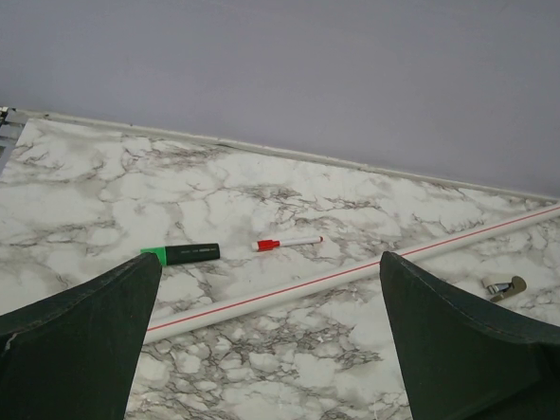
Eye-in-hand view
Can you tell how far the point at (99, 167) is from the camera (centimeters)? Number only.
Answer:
55.8
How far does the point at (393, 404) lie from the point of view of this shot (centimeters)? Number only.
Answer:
47.7
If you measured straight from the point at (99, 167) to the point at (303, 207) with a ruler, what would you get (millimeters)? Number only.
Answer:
319
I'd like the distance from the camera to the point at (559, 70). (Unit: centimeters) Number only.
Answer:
50.1
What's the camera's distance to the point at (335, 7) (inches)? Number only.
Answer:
17.2
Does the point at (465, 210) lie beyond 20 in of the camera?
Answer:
Yep.
